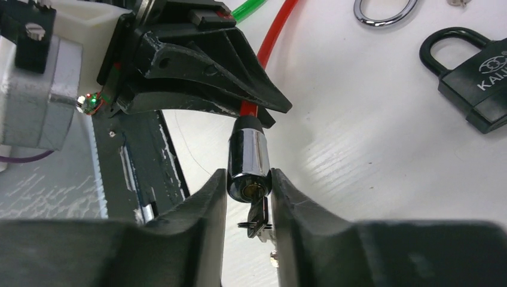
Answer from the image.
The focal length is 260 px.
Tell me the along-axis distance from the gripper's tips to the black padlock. About 2.6in.
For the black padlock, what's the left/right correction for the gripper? 6.2in to the right.
